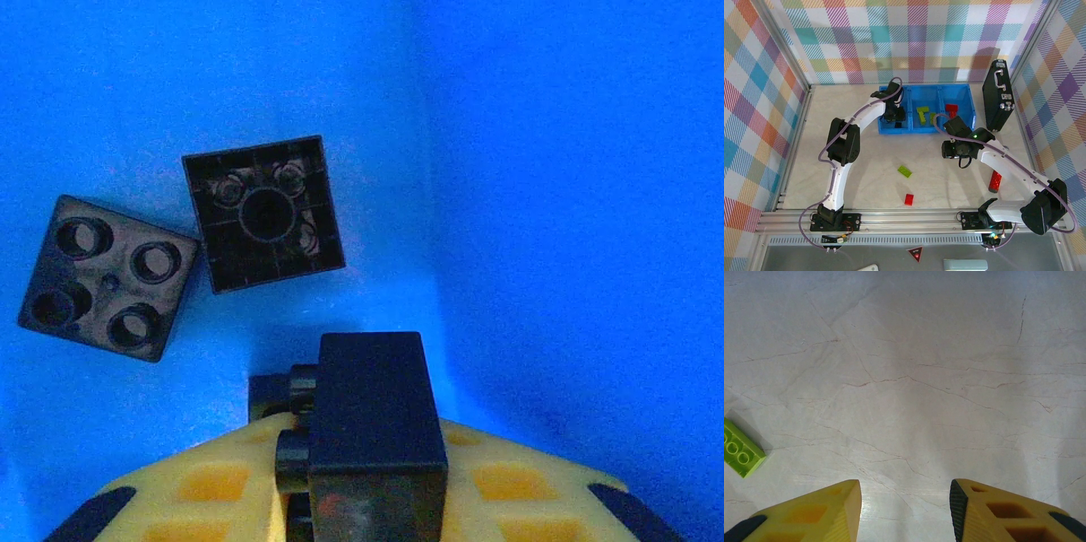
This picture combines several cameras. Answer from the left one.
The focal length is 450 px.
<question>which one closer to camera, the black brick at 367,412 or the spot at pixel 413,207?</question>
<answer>black brick at 367,412</answer>
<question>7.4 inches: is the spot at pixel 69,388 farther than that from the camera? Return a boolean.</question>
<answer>false</answer>
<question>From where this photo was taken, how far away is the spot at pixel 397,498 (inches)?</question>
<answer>2.4</answer>
